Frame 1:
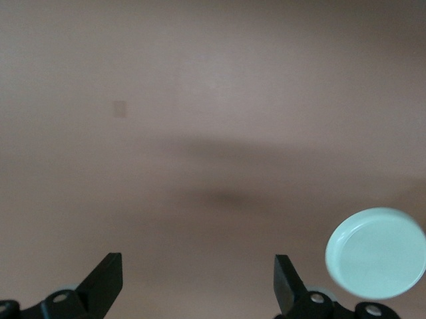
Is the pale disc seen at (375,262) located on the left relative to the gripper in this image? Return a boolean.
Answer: False
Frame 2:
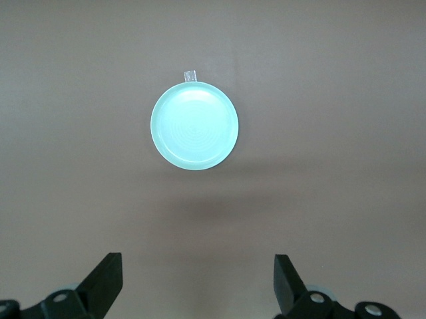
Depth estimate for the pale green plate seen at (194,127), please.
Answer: 555 millimeters
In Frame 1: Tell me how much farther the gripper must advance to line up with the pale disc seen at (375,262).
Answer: 289 millimeters
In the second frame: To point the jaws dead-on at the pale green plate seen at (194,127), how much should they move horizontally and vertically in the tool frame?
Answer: 34 millimeters left, then 103 millimeters up
